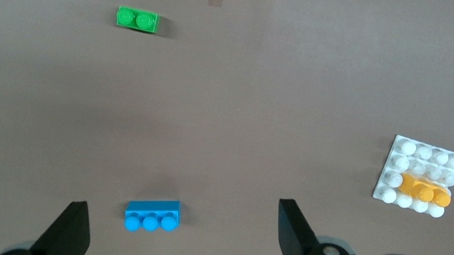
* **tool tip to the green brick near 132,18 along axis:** 359 mm
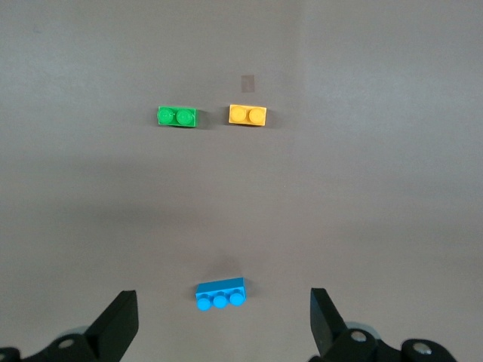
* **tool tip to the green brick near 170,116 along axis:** 332 mm
